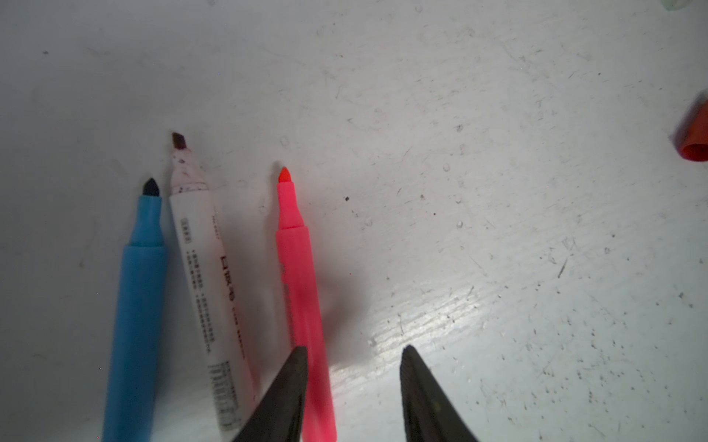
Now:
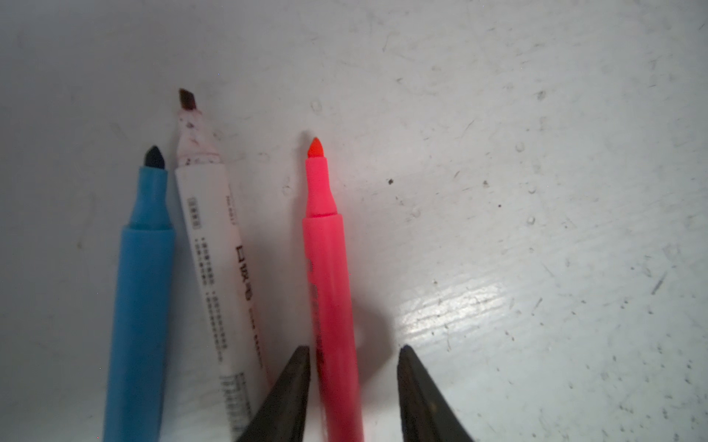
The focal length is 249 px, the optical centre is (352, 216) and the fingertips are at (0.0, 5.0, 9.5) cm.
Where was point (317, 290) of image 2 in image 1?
[289, 289]
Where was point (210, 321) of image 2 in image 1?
[199, 319]
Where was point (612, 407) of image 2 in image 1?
[537, 373]
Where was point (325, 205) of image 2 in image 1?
[293, 220]
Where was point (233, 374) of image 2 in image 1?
[220, 363]
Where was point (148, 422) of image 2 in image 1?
[143, 420]
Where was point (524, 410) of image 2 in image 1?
[467, 381]
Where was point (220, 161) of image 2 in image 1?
[206, 188]
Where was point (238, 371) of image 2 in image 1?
[224, 360]
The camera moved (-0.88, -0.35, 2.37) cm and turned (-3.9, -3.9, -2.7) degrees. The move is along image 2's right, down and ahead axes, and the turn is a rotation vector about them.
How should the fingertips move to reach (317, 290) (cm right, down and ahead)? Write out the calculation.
Match in image 1: (289, 289)
Lens distortion: small
Without the rotation = (289, 289) rotated by (3.9, 3.9, 2.7) degrees = (305, 267)
Shift in y = 267 - 290 = -23 px
Pixels from centre = 267 - 216 = 51 px
Depth = (focal length · move down - pixels from centre · move ahead) / shift = (249 · (-0.35) - 51 · 2.37) / (-23) = (-87.15 - 120.87) / (-23) = -208.02 / (-23) = 9.0 cm
Right of the camera ≈ -1.3 cm
Down from the camera ≈ 2.5 cm
From the fingertips = (right, down, depth) - fingertips = (-1.3, 2.5, 9.0) - (0.0, 5.0, 9.5) = (-1.3, -2.5, -0.5) cm
If I closed now, would that point be between the fingertips? no
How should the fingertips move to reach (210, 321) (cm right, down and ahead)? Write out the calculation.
Match in image 1: (199, 319)
Lens distortion: small
Without the rotation = (199, 319) rotated by (3.9, 3.9, 2.7) degrees = (221, 290)
Shift in y = 290 - 321 = -31 px
Pixels from centre = 290 - 216 = 74 px
Depth = (focal length · move down - pixels from centre · move ahead) / shift = (249 · (-0.35) - 74 · 2.37) / (-31) = (-87.15 - 175.38) / (-31) = -262.53 / (-31) = 8.5 cm
Right of the camera ≈ -4.8 cm
Down from the camera ≈ 3.4 cm
From the fingertips = (right, down, depth) - fingertips = (-4.8, 3.4, 8.5) - (0.0, 5.0, 9.5) = (-4.8, -1.6, -1.0) cm
If I closed now, would that point be between the fingertips? no
